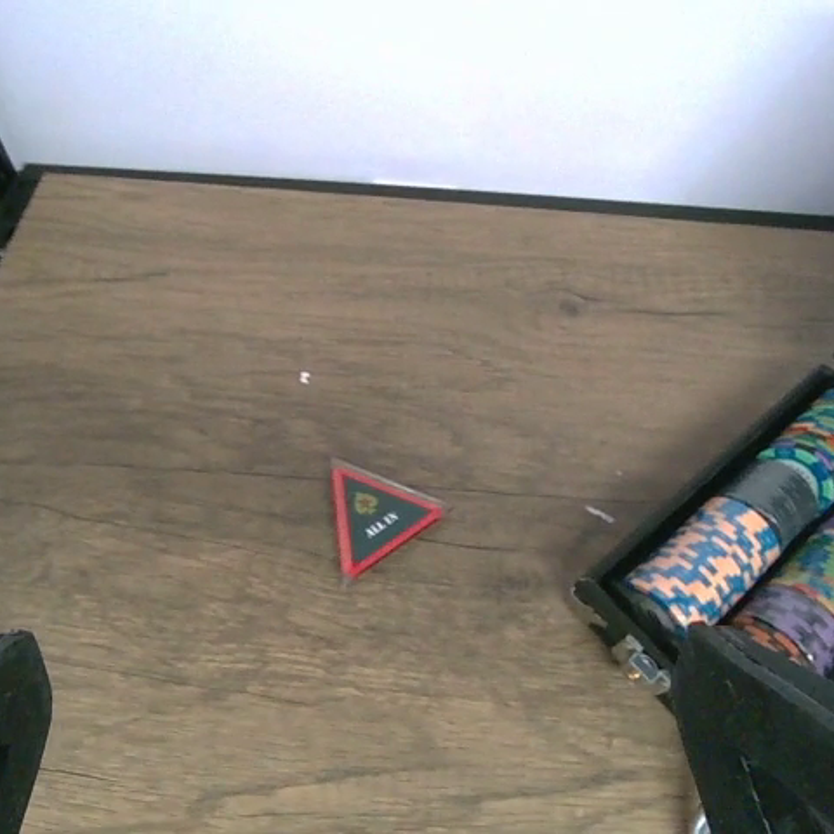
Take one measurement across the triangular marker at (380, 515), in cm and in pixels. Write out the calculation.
Physical size: about 5.7 cm
Opposite edges: (335, 520), (444, 510)
Size in the image = sqrt((444 - 335)^2 + (520 - 510)^2) = 109 px
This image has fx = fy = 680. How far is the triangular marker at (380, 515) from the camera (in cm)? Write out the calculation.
Depth = focal length * physical size / size in the image = 680 * 5.7 / 109 = 35.6 cm
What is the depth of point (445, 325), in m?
0.428
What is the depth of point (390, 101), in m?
0.464
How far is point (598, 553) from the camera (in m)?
0.350
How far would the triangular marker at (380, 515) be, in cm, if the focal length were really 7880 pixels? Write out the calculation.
Depth = focal length * physical size / size in the image = 7880 * 5.7 / 109 = 412.1 cm
